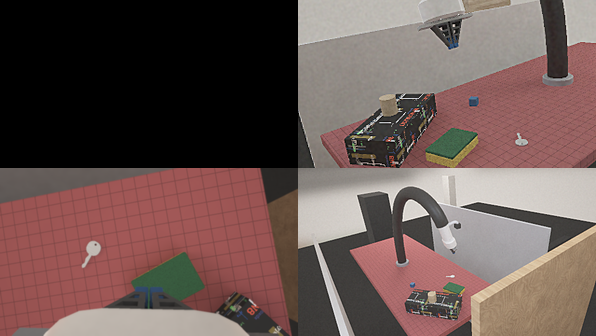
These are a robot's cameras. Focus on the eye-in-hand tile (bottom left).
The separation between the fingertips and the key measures 24.4 centimeters.
